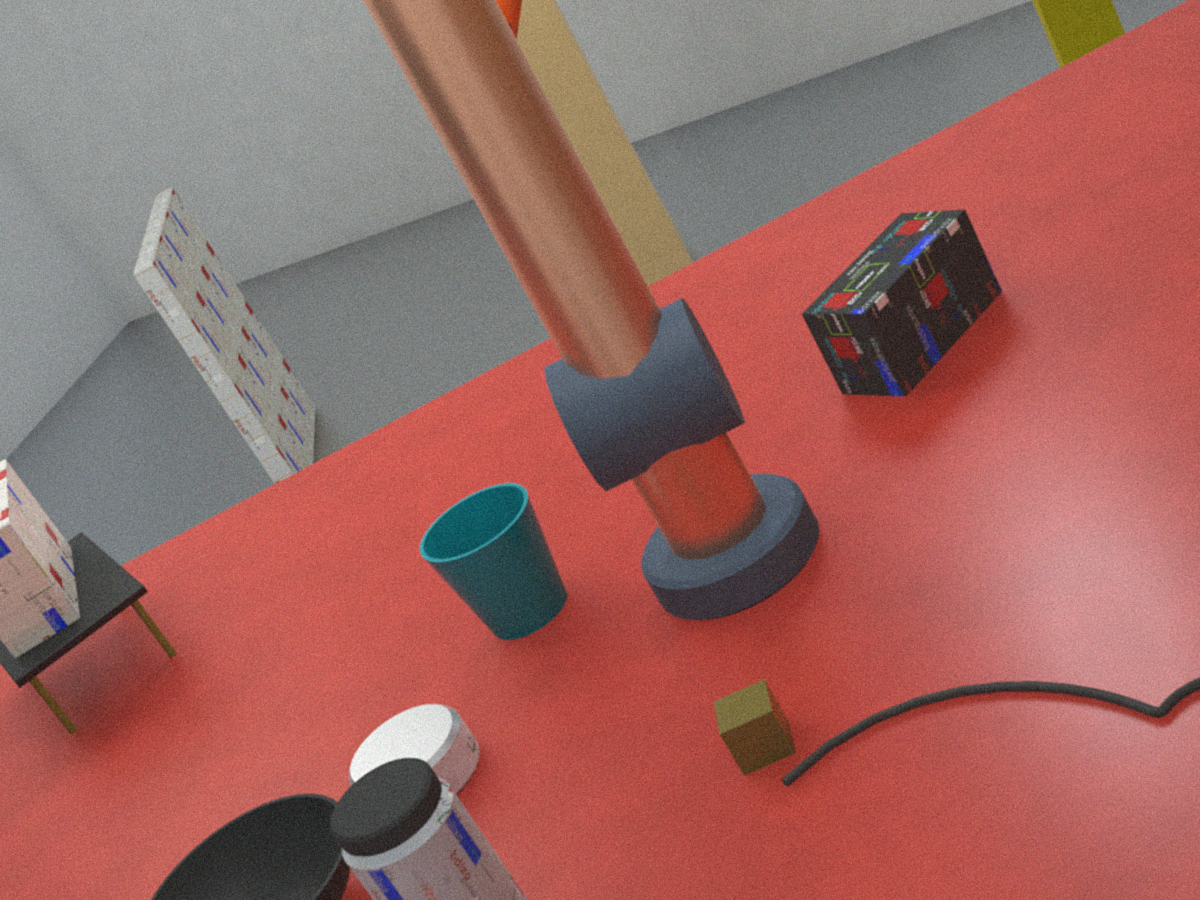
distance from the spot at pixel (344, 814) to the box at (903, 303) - 0.6 m.
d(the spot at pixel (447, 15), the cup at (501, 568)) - 0.4 m.
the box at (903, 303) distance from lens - 1.4 m.
